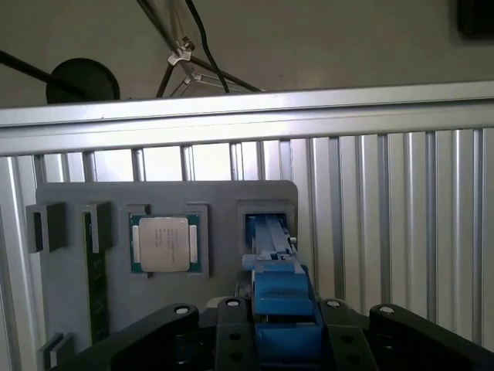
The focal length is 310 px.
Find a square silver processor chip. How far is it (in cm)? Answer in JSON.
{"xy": [164, 236], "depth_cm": 23.0}
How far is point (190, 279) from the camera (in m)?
0.24
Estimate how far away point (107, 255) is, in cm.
24.0
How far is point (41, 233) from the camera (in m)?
0.22
